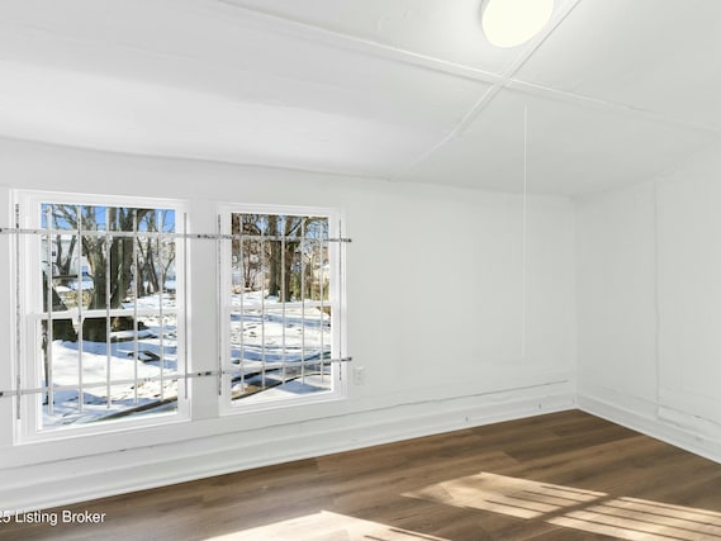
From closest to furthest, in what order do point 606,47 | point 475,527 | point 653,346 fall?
point 606,47 < point 475,527 < point 653,346

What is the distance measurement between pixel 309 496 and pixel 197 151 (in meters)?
2.17

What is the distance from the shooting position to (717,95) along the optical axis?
182cm

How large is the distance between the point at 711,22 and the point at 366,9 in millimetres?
1458

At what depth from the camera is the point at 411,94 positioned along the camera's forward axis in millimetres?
1651

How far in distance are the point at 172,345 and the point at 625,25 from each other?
2.93m

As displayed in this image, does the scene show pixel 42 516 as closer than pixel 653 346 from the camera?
Yes

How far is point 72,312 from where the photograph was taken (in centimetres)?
206

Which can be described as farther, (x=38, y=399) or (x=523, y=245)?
(x=523, y=245)

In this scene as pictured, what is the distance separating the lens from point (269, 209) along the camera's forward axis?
2.45 meters

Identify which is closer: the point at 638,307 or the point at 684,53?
the point at 684,53

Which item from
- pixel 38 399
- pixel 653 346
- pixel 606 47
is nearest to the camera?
pixel 606 47

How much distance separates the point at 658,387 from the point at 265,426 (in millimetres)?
3114

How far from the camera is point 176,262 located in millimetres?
2279

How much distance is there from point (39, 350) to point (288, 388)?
1477 mm

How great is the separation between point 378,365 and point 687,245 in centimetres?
255

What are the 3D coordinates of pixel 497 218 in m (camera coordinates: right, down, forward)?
(1.27, -0.48, 3.08)

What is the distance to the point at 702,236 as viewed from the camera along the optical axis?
7.96 feet

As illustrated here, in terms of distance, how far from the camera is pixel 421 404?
277cm

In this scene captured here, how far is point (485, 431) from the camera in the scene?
9.21 ft

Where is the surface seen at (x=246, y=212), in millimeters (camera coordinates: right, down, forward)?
(-804, -412, 2411)

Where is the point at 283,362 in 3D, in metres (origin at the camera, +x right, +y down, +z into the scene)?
(-0.56, 0.67, 2.48)

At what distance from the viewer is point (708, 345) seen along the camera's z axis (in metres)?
2.40
